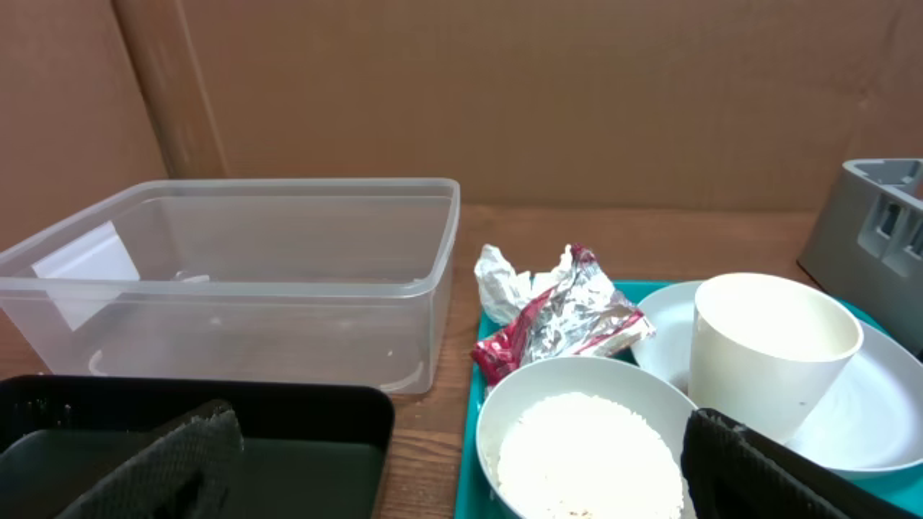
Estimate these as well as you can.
The direction from the small grey-white bowl @ (610, 379) to the teal tray @ (899, 488) in the image: down or up? Answer: down
In terms of the image's left and right, which way does the teal tray @ (899, 488) go to reach the foil wrapper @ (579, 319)? Answer: left
Going sideways, which direction moves the gripper away from the cup: right or left? Answer: left
Toward the small grey-white bowl @ (610, 379): must the cup shift left or right in the frame? Answer: left
